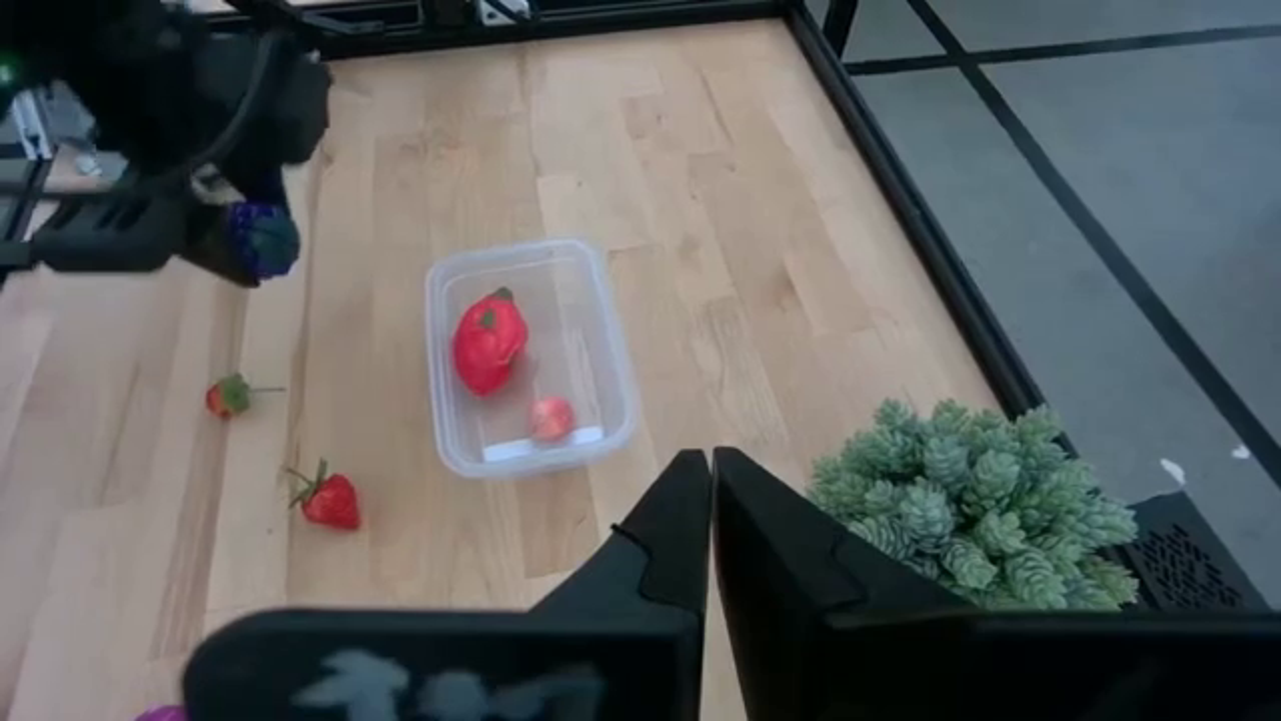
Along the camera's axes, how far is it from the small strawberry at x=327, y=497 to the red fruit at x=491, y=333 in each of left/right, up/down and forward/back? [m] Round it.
right 0.09; up 0.10; forward 0.04

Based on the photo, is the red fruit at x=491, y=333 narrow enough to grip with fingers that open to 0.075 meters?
Yes

